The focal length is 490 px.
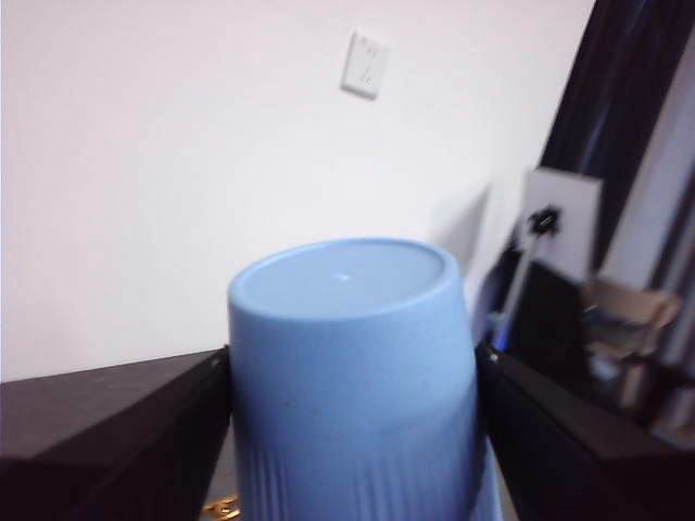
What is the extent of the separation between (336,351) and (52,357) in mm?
702

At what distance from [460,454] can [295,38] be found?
71.0 cm

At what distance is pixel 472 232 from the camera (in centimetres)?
122.6

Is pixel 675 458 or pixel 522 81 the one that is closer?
pixel 675 458

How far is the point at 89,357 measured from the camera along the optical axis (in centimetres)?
69.9

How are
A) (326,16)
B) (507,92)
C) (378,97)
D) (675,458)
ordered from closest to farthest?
1. (675,458)
2. (326,16)
3. (378,97)
4. (507,92)

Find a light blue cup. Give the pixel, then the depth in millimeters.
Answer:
(348, 315), 97 millimeters

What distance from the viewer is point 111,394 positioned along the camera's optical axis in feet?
2.172

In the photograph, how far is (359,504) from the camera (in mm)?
99

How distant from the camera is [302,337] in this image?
3.84 inches

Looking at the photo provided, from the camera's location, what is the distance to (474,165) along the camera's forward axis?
1.104 m

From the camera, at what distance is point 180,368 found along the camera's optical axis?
774 millimetres

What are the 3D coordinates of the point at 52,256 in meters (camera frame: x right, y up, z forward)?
(-0.375, 0.006, 0.613)

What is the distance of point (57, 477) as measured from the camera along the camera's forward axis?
0.214ft

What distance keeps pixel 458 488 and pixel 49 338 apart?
2.265ft

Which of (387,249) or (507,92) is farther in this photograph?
(507,92)

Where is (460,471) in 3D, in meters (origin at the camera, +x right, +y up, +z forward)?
(0.023, -0.046, 0.108)

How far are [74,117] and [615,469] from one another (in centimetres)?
64.2
